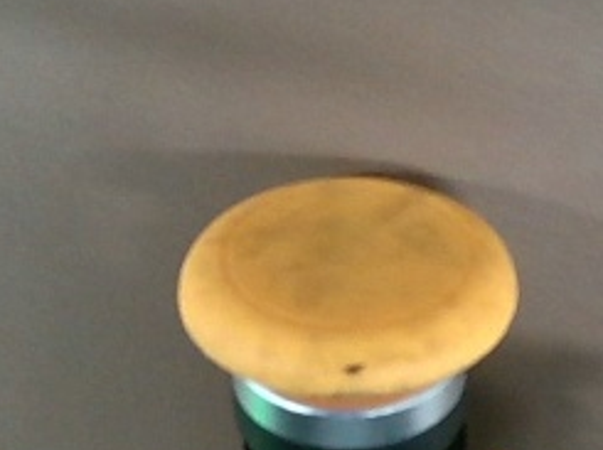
Q: In the real world, how wide is the button at (x=350, y=392)? Reply in plain English.
A: Somewhere near 0.038 metres.
Q: Please report the distance between the lens and the button at (x=350, y=392). Reply in plain English.
A: It's about 0.100 metres away.
